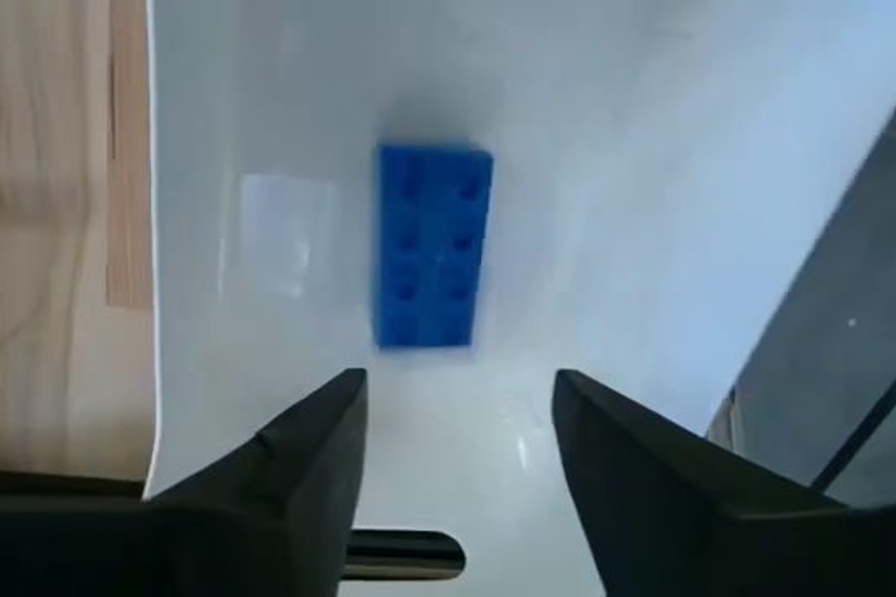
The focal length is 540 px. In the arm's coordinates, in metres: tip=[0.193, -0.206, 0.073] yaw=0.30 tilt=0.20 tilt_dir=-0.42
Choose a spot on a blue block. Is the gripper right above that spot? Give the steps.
Blue block: at (432, 246)
Going straight down, the gripper lands at: (419, 263)
Offset right in the picture ≈ 0.004 m
Offset up in the picture ≈ 0.006 m
Picture right, in the arm's axes = (cos(yaw), sin(yaw)) = (cos(0.30), sin(0.30)) = (0.955, 0.296)
Picture up, in the arm's axes = (-sin(yaw), cos(yaw)) = (-0.296, 0.955)
Move = offset right · picture right + offset up · picture up = 0.004 · (0.955, 0.296) + 0.006 · (-0.296, 0.955) = (0.002, 0.007) m
Goal = tip + move = (0.193, -0.206) + (0.002, 0.007) = (0.195, -0.199) m
Distance to move = √(0.002² + 0.007²) = 0.007 m
Lined up (within 0.02 m)? 0.007 < 0.02, so yes
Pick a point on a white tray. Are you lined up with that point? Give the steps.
White tray: at (682, 199)
Going straight down, the gripper lands at: (419, 263)
Offset right in the picture ≈ 0.095 m
Offset up in the picture ≈ 0.013 m
Picture right, in the arm's axes = (cos(yaw), sin(yaw)) = (cos(0.30), sin(0.30)) = (0.955, 0.296)
Picture up, in the arm's axes = (-sin(yaw), cos(yaw)) = (-0.296, 0.955)
Move = offset right · picture right + offset up · picture up = 0.095 · (0.955, 0.296) + 0.013 · (-0.296, 0.955) = (0.087, 0.041) m
Goal = tip + move = (0.193, -0.206) + (0.087, 0.041) = (0.280, -0.165) m
Distance to move = √(0.087² + 0.041²) = 0.096 m
Lined up (within 0.02 m)? 0.096 ≥ 0.02, so no
